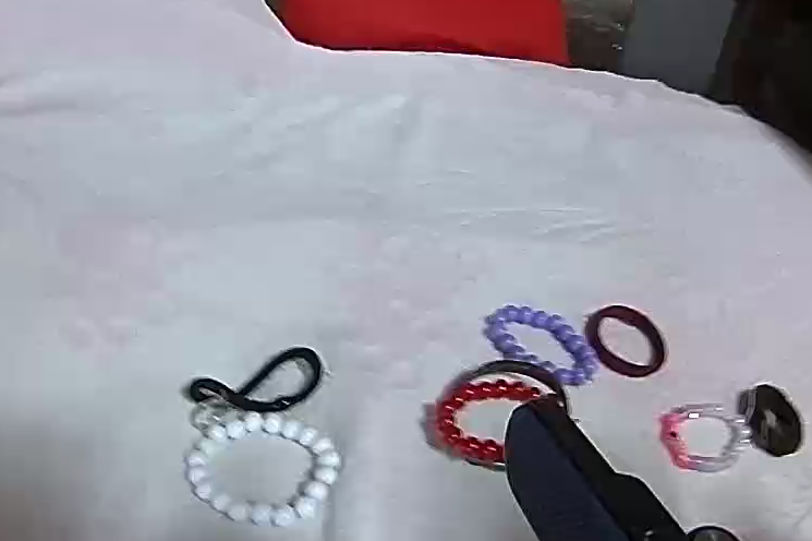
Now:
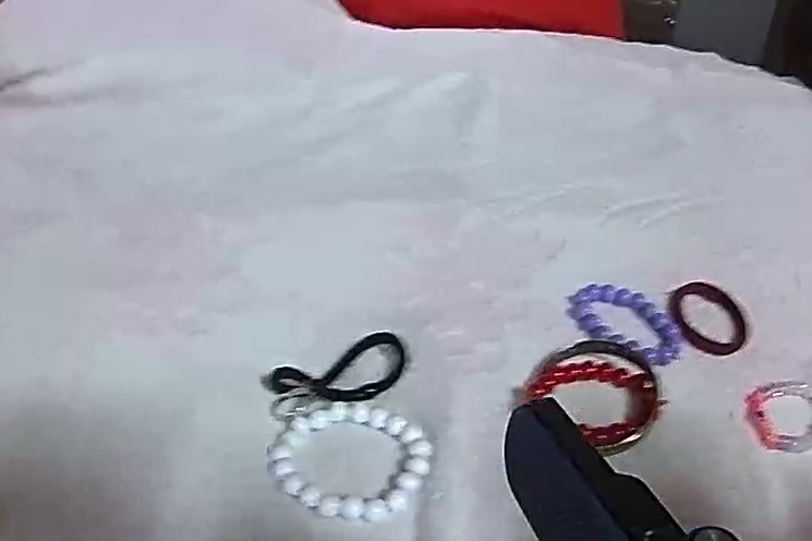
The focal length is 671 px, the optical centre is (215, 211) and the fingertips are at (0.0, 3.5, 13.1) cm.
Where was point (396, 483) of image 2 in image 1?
[304, 491]
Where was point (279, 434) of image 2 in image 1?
[196, 442]
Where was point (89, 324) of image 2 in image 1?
[25, 332]
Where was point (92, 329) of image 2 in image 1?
[27, 337]
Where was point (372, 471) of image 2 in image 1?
[282, 479]
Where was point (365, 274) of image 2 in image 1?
[292, 290]
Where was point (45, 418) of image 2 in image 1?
out of view
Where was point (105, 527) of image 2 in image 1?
[35, 527]
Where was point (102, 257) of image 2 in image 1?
[41, 267]
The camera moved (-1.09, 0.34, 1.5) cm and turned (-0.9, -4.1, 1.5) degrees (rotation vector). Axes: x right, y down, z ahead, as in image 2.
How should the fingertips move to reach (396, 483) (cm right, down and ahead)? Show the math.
Match in image 1: (304, 491)
Lens distortion: too large to triangulate
Estimated depth ≈ 24.7 cm
Right of the camera ≈ 7.2 cm
Down from the camera ≈ 10.9 cm
From the fingertips = (right, down, depth) − fingertips = (7.2, 10.9, 24.7) − (0.0, 3.5, 13.1) = (7.2, 7.4, 11.6) cm
Is that point where the fingertips would close? no
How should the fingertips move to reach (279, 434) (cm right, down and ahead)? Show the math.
Match in image 1: (196, 442)
Lens distortion: too large to triangulate
Estimated depth ≈ 27.5 cm
Right of the camera ≈ 2.7 cm
Down from the camera ≈ 9.5 cm
From the fingertips = (right, down, depth) − fingertips = (2.7, 9.5, 27.5) − (0.0, 3.5, 13.1) = (2.7, 6.0, 14.4) cm
Is that point where the fingertips would close? no
